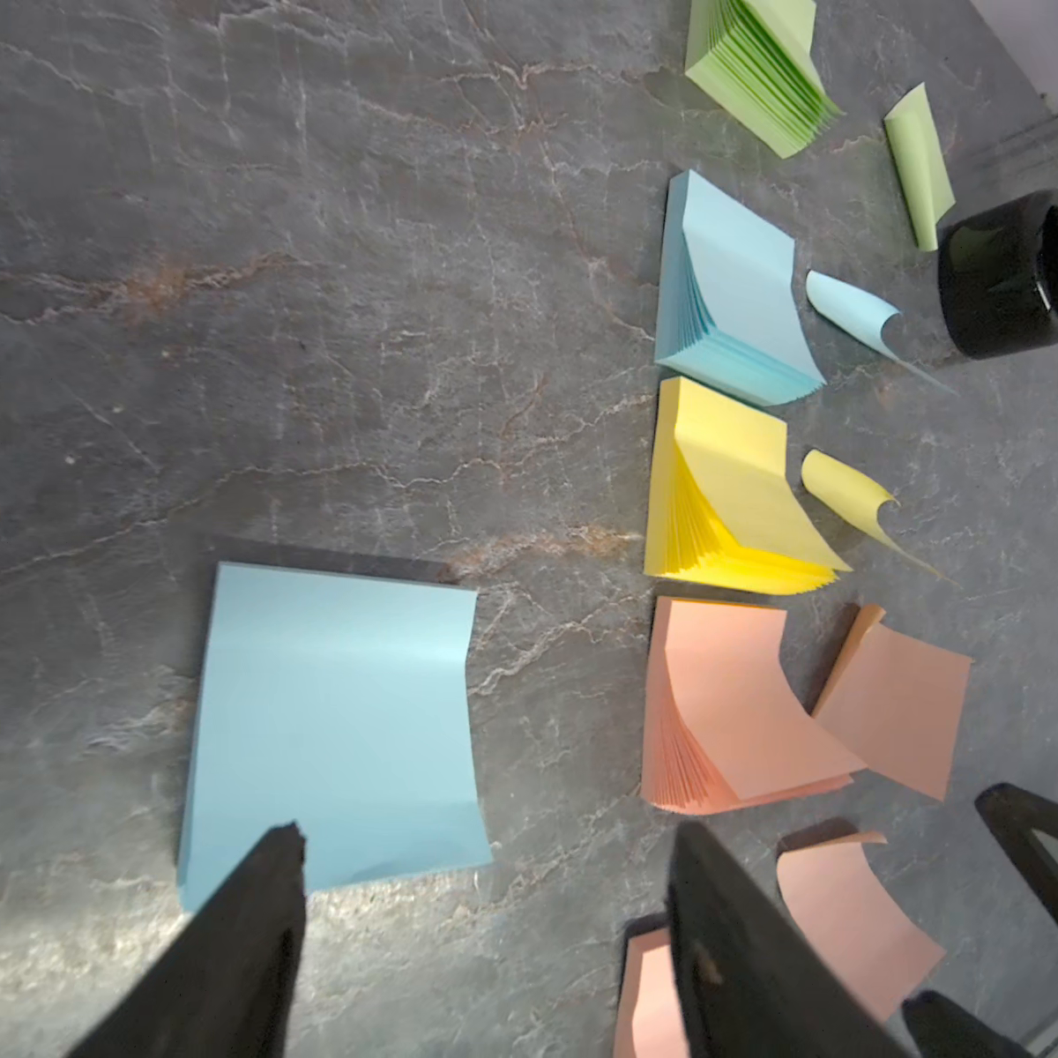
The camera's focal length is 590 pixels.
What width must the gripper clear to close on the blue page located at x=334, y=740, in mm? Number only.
77
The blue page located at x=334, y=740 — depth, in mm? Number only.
167
